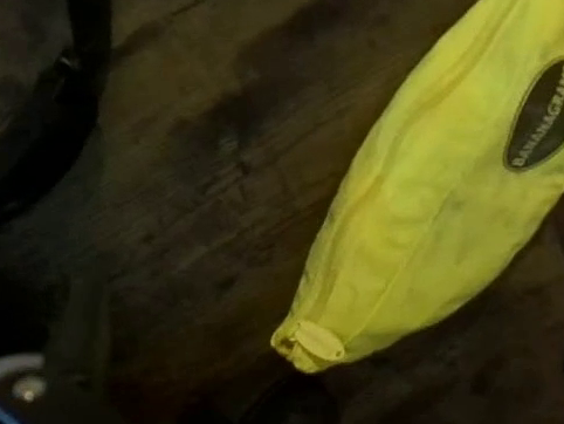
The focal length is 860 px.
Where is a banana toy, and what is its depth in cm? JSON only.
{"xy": [445, 177], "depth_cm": 36.7}
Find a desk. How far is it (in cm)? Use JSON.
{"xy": [222, 202], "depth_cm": 42.2}
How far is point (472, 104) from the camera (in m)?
0.37
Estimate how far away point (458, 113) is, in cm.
36.7
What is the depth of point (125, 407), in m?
0.45
